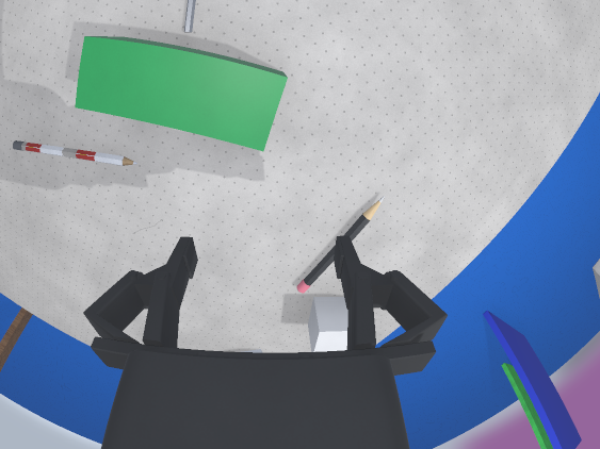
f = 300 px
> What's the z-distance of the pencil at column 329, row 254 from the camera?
233 millimetres
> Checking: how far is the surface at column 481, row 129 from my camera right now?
192 millimetres
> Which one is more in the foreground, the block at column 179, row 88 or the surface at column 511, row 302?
the block at column 179, row 88
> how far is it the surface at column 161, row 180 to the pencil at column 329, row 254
138 millimetres
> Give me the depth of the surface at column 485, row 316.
1351 millimetres
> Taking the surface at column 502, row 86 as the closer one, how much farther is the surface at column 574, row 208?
888 millimetres
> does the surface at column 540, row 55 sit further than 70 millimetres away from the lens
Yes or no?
yes
